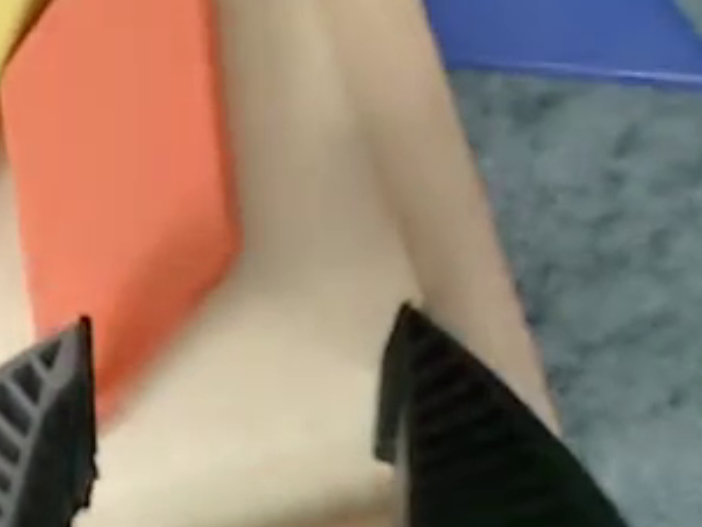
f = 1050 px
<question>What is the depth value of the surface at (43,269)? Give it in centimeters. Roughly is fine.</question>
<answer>13 cm or so.</answer>
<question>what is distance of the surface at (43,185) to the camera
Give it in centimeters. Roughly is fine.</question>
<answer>Around 13 cm.</answer>
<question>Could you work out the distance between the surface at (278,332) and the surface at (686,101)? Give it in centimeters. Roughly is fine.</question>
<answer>Roughly 6 cm in a straight line.</answer>
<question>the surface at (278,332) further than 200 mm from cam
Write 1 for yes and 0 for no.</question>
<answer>0</answer>
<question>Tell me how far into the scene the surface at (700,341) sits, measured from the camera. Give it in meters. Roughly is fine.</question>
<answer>It's roughly 0.14 m from the lens.</answer>
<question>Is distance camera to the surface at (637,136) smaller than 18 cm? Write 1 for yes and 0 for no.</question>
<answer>1</answer>
